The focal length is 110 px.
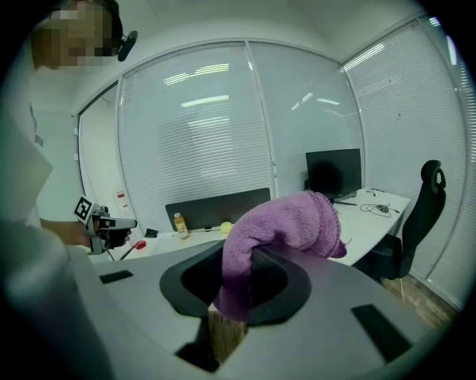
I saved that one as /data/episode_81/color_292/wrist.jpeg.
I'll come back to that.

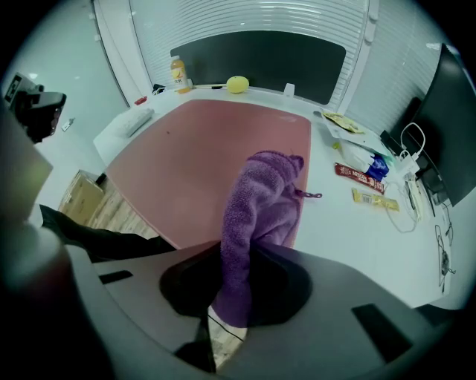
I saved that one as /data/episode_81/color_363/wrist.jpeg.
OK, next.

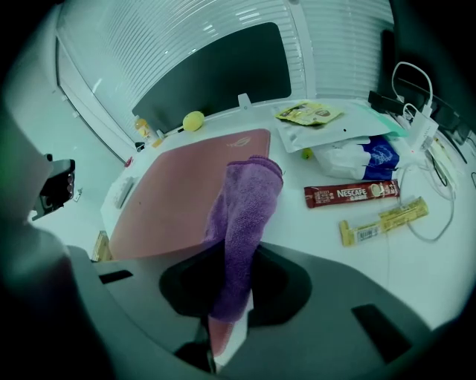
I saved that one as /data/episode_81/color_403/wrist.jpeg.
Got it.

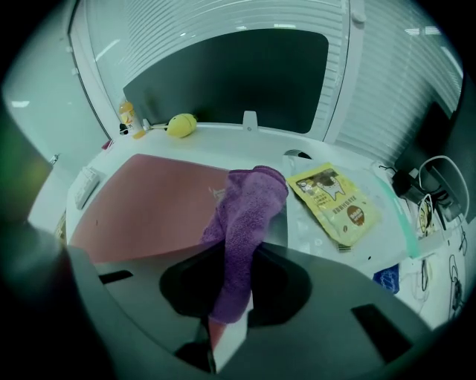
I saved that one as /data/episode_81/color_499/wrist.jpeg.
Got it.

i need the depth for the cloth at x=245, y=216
That's 9.6 cm.
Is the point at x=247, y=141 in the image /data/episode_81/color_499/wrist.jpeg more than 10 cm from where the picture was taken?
yes
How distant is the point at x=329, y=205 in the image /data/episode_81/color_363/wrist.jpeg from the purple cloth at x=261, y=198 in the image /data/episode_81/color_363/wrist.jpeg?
roughly 12.2 cm
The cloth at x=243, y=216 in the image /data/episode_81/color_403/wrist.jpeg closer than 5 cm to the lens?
no
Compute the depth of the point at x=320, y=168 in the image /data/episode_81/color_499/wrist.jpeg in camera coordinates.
13.0 cm from the camera.
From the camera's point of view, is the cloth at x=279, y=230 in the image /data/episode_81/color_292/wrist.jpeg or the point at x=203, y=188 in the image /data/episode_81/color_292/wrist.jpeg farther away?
The point at x=203, y=188 in the image /data/episode_81/color_292/wrist.jpeg lies farther out.
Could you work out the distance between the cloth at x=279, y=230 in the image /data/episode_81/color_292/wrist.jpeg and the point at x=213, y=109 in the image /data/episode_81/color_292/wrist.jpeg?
I get 90.1 cm.
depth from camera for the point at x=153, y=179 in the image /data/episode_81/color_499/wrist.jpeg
Around 20.8 cm.
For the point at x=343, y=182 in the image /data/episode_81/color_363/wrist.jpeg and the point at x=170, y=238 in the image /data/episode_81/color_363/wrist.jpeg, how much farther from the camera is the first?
The gap is 3.4 cm.
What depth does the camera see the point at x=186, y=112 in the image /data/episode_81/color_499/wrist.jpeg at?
33.1 cm.
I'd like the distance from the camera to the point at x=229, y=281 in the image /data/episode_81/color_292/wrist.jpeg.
Roughly 7.6 cm from the viewpoint.
